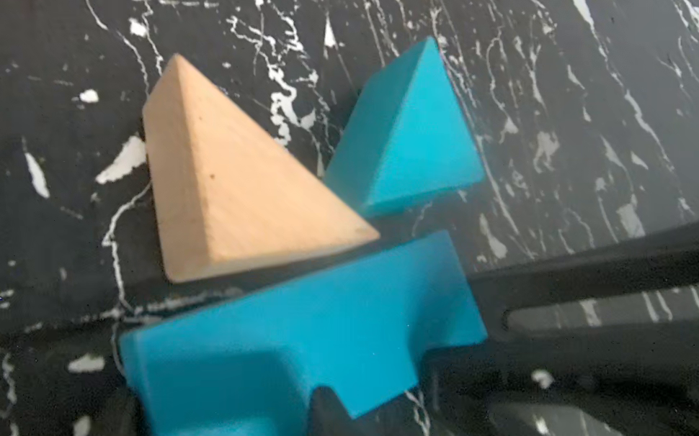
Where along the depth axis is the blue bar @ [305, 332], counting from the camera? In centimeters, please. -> ~9.9 centimeters.
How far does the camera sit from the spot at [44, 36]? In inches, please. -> ~4.0 inches.
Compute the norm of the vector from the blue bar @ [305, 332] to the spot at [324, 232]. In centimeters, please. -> ~1.9 centimeters.
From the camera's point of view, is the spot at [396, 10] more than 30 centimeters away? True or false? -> False.
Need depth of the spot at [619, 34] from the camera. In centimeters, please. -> ~27.6 centimeters.
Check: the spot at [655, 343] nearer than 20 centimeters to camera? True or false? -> True.
